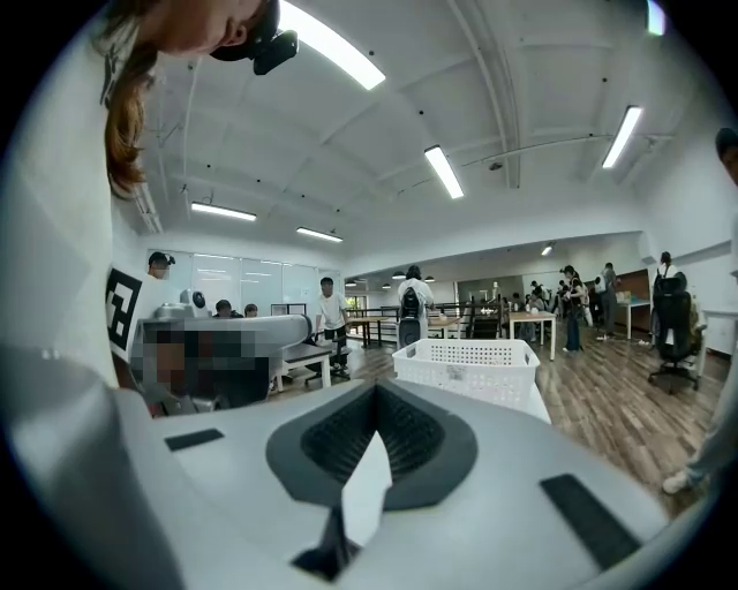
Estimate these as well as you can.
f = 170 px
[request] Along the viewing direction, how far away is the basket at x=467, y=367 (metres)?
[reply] 0.337
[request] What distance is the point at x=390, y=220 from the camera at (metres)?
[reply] 4.797
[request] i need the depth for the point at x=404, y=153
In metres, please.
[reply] 2.645
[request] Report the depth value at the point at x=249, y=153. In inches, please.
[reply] 87.2
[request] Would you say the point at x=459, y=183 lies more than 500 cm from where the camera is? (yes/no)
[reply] no
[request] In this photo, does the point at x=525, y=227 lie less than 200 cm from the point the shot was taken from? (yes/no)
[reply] no
